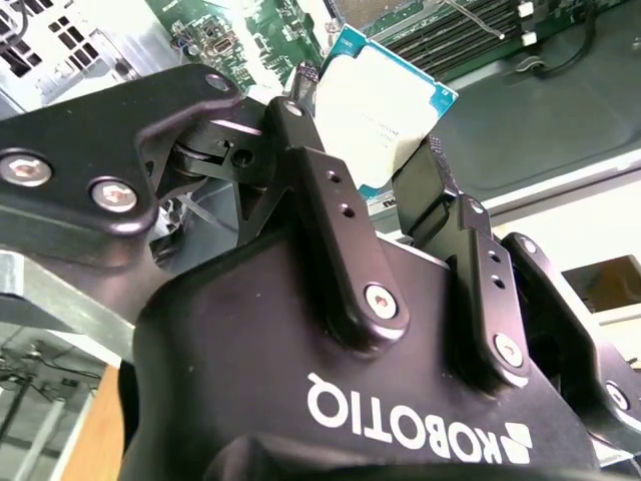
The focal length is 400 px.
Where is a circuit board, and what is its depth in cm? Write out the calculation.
Position in the image: (216, 35)
Edges: (172, 45), (318, 45)
Apparent size = 318 - 172 = 146 px
Physical size ≈ 10.8 cm
Depth = focal length · physical size / apparent size = 400 · 10.8 / 146 = 29.6 cm
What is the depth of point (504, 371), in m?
0.06
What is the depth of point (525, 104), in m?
0.26
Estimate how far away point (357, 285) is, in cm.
6.1
